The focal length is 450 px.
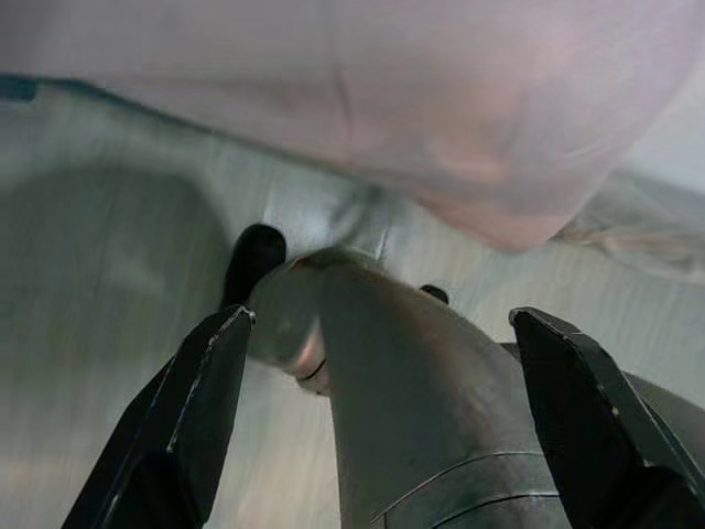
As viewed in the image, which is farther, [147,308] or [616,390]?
[147,308]

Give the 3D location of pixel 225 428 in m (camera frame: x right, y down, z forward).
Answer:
(-0.027, 0.034, 0.092)

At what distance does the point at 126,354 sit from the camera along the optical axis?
55.7 centimetres

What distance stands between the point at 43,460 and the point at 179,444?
0.636 meters

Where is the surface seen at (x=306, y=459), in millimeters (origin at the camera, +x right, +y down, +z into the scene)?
(-74, 293, 667)

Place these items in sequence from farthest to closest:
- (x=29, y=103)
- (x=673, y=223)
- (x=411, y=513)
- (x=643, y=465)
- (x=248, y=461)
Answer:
(x=248, y=461) → (x=29, y=103) → (x=673, y=223) → (x=411, y=513) → (x=643, y=465)

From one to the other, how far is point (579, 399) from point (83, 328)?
0.589 metres

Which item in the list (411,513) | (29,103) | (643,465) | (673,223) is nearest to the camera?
(643,465)

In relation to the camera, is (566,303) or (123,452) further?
(566,303)

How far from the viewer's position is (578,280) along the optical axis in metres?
0.788

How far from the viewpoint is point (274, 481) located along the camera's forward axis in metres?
0.658

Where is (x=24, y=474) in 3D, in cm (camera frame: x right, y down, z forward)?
(-40.7, 26.1, 55.0)

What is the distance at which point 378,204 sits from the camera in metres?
0.632

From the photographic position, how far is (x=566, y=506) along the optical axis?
8.5cm

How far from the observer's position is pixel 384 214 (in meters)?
0.639

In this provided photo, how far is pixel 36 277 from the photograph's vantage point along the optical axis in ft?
1.686

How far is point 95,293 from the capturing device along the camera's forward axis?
53.6 cm

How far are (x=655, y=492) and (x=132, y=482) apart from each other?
78 millimetres

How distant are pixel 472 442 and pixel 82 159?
1.780ft

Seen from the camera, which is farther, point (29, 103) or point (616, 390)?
point (29, 103)

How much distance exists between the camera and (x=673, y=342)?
896 millimetres

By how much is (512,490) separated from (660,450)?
1.84 inches

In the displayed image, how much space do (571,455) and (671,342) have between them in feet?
3.313
